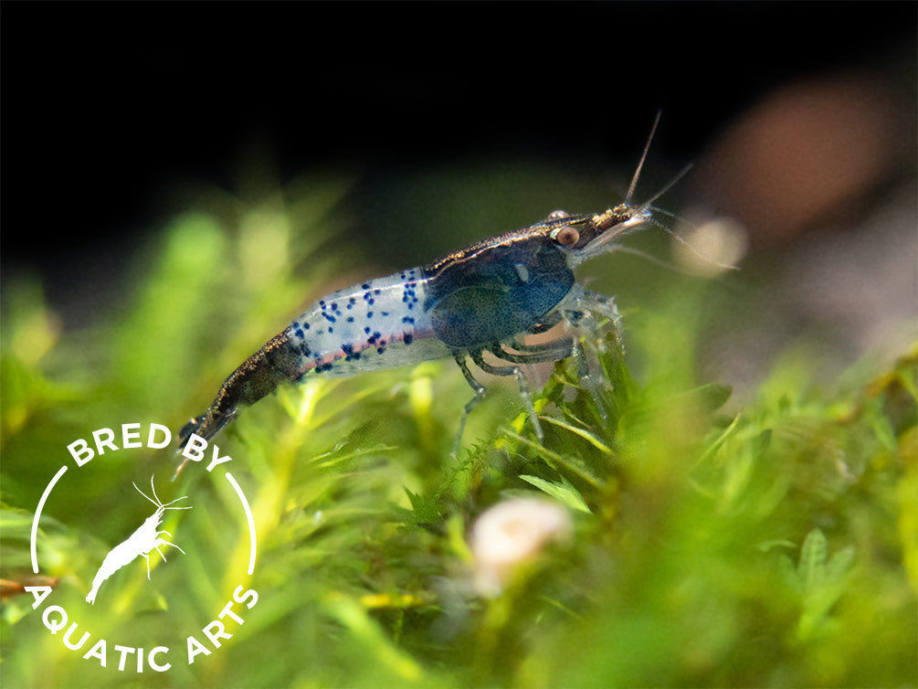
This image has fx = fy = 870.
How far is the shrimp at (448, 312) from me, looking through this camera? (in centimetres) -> 3.9
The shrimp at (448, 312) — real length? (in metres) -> 0.024
